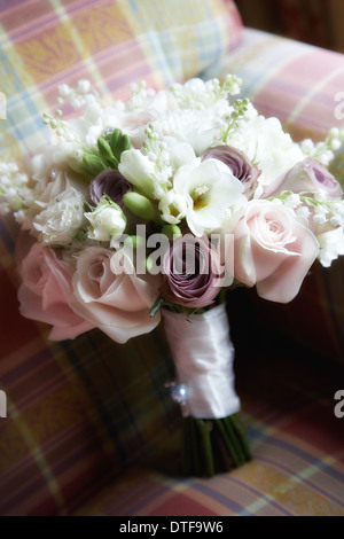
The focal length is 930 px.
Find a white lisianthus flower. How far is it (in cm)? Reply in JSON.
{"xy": [206, 194], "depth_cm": 68.5}
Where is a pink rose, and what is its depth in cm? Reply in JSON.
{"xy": [272, 250], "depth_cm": 68.1}
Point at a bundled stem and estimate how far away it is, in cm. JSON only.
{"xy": [213, 446], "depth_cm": 81.2}
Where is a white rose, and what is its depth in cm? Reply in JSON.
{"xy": [61, 218], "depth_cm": 69.8}
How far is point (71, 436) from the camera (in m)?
0.839
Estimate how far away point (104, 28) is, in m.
0.861
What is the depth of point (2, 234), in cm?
79.5
